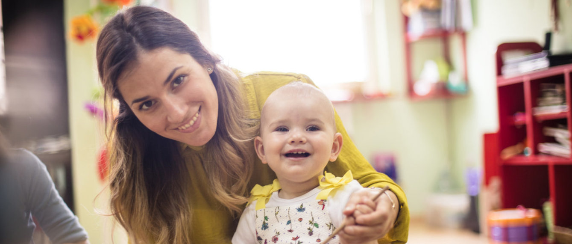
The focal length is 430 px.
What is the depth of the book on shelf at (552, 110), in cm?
220.5
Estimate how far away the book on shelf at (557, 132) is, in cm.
222.7
